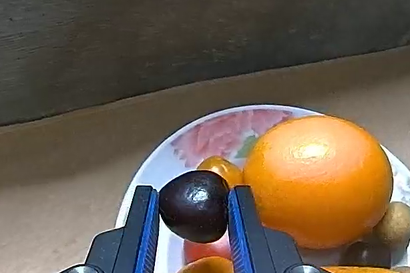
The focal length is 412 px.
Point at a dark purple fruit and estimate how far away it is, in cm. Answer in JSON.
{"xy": [194, 206], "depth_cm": 11.4}
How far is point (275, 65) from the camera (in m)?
0.275
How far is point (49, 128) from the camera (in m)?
0.201
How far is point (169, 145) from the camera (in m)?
0.196
